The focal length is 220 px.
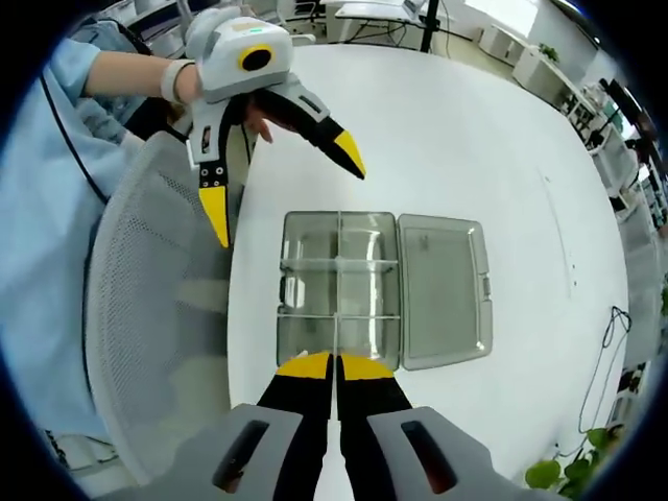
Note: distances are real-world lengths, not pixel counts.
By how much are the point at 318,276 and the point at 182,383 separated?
223 mm

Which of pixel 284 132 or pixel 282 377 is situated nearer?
pixel 282 377

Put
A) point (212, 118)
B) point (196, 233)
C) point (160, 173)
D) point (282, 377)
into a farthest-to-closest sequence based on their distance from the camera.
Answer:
point (196, 233)
point (160, 173)
point (212, 118)
point (282, 377)

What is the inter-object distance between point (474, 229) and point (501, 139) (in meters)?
0.29

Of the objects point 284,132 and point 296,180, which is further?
point 284,132

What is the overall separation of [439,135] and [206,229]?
402mm

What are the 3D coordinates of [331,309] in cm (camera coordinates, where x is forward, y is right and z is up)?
(24.1, -0.4, -6.0)

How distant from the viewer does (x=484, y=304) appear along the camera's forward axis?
20.8 centimetres

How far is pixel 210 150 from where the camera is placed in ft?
0.44

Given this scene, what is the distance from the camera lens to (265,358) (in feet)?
0.75

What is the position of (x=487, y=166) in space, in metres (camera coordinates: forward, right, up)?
(0.292, 0.264, 0.154)

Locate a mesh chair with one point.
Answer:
(157, 313)

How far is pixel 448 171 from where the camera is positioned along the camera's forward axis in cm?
28.8

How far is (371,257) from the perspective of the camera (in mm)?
255

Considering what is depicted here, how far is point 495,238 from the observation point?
0.26 metres

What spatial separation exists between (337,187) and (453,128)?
26.0 centimetres

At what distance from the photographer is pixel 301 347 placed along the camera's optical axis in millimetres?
230

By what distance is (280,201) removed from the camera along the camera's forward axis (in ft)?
0.92
